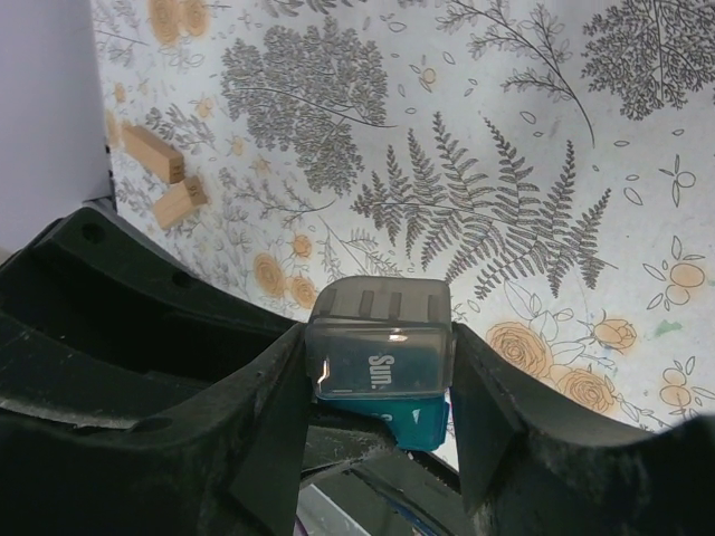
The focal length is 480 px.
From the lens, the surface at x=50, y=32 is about 515 millimeters away.
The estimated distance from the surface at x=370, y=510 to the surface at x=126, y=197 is 402 millimeters.
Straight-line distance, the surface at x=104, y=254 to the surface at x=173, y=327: 33 millimeters.
